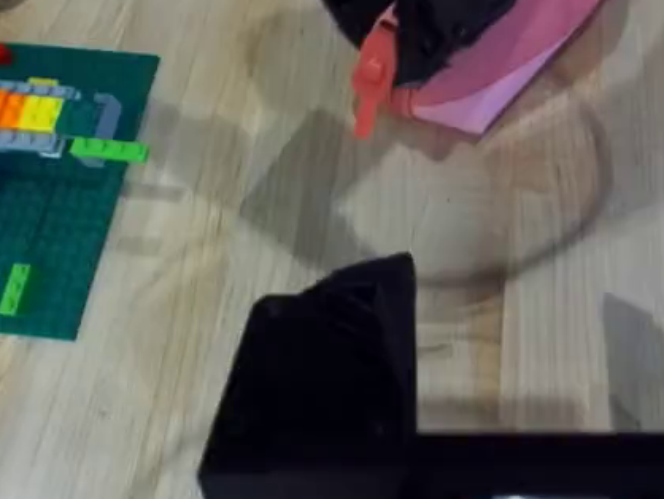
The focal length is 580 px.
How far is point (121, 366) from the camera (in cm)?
26.9
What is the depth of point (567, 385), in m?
0.264
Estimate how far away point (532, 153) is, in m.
0.304
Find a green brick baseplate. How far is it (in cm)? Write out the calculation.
Pixel: (126, 151)
Edges: (70, 146), (148, 154)
Size in the image = sqrt((148 - 70)**2 + (154 - 146)**2) = 78 px
Physical size ~ 3.3 cm
Distance from the camera = focal length * physical size / size in the image = 580 * 3.3 / 78 = 24.5 cm
